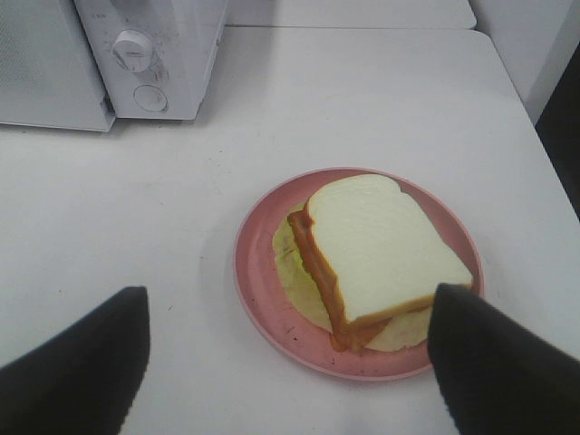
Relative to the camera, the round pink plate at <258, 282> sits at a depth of 395mm.
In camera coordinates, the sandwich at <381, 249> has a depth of 365mm.
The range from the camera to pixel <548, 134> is 604mm.
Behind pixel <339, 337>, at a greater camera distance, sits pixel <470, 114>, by 214mm.
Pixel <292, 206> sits 443mm from the camera.
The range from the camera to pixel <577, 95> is 556mm.
